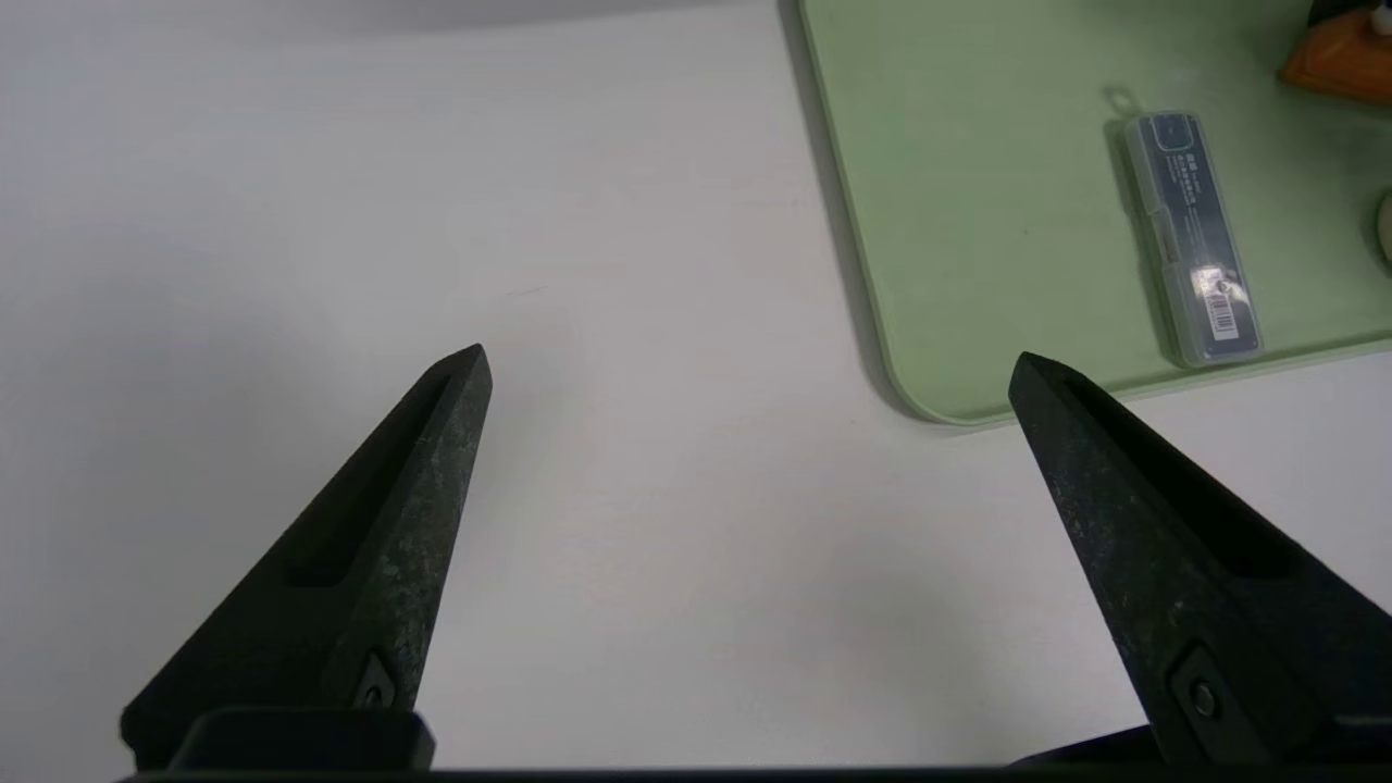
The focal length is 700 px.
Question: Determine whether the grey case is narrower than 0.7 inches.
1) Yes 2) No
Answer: 2)

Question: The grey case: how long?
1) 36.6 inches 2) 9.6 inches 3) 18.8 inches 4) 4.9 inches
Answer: 4)

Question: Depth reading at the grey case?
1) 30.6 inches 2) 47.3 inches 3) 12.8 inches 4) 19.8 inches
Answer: 3)

